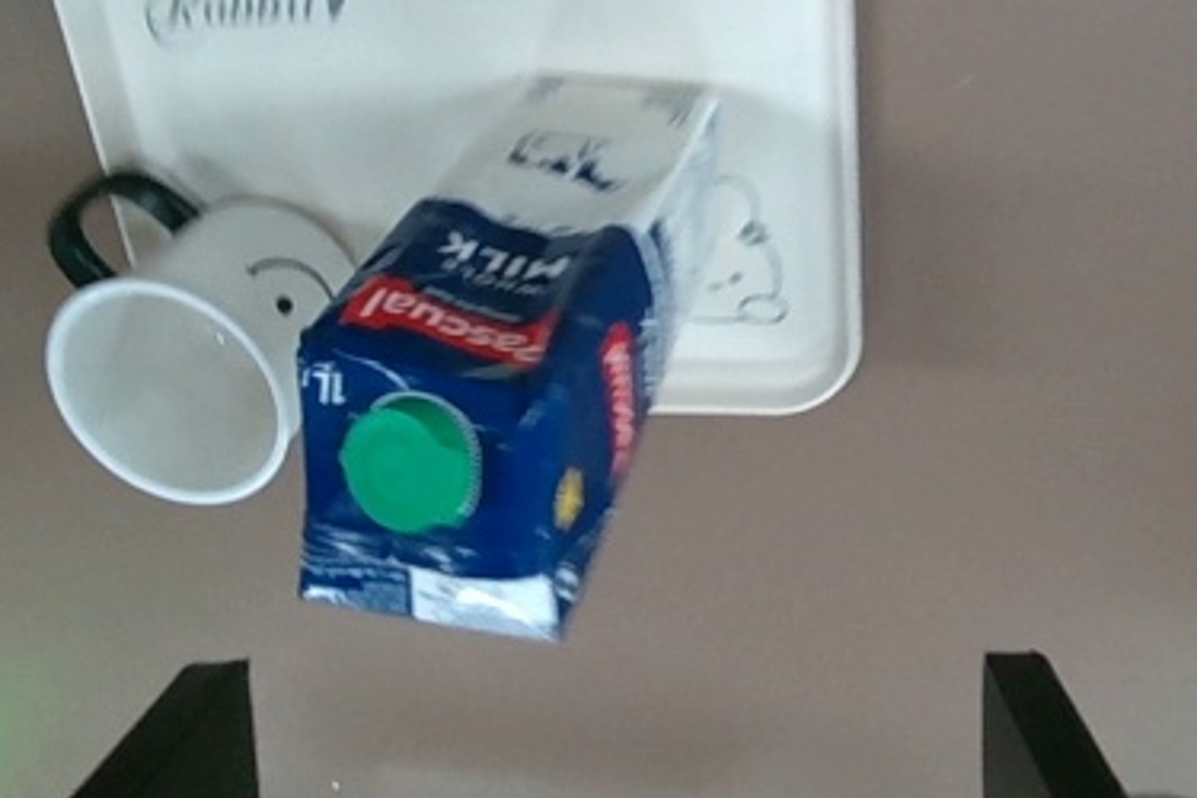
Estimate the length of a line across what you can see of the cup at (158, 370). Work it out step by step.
Real span ≈ 11.1 cm
Endpoints: (121, 477), (216, 205)
Apparent span = √((216 - 121)² + (477 - 205)²) = 288 px
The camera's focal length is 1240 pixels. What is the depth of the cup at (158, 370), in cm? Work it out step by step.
Distance from the camera = focal length · real span / apparent span = 1240 · 11.1 / 288 = 47.8 cm
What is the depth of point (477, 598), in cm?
31.6
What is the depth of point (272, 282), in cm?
46.9
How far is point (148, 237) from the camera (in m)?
0.521
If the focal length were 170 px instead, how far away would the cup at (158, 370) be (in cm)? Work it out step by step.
Distance from the camera = focal length · real span / apparent span = 170 · 11.1 / 288 = 6.6 cm
